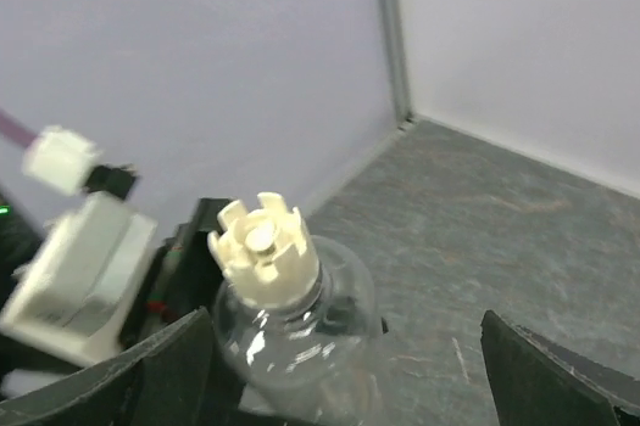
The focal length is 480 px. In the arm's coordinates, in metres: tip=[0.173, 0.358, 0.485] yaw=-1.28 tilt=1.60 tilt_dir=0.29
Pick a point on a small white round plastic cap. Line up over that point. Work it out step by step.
Small white round plastic cap: at (263, 253)
Where the gripper would land: below the image
Gap right in the image ≈ -0.024 m
Gap up in the image ≈ 0.019 m
Image right, in the arm's axes = (cos(yaw), sin(yaw)) = (cos(-1.28), sin(-1.28)) = (0.287, -0.958)
Image up, in the arm's axes = (-sin(yaw), cos(yaw)) = (0.958, 0.287)
Move = gap right × image right + gap up × image up = -0.024 × (0.287, -0.958) + 0.019 × (0.958, 0.287) = (0.011, 0.028) m
Target = tip + move = (0.173, 0.358) + (0.011, 0.028) = (0.184, 0.386) m
Distance to move = √(0.011² + 0.028²) = 0.030 m
Lined up to begin with (within 0.02 m)? 0.030 ≥ 0.02, so no
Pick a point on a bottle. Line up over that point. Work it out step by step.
Bottle: at (296, 314)
Where the gripper would land: below the image
Gap right in the image ≈ -0.020 m
Gap up in the image ≈ 0.012 m
Image right, in the arm's axes = (cos(yaw), sin(yaw)) = (cos(-1.28), sin(-1.28)) = (0.287, -0.958)
Image up, in the arm's axes = (-sin(yaw), cos(yaw)) = (0.958, 0.287)
Move = gap right × image right + gap up × image up = -0.020 × (0.287, -0.958) + 0.012 × (0.958, 0.287) = (0.006, 0.023) m
Target = tip + move = (0.173, 0.358) + (0.006, 0.023) = (0.179, 0.381) m
Distance to move = √(0.006² + 0.023²) = 0.024 m
Lined up to begin with (within 0.02 m)? 0.024 ≥ 0.02, so no
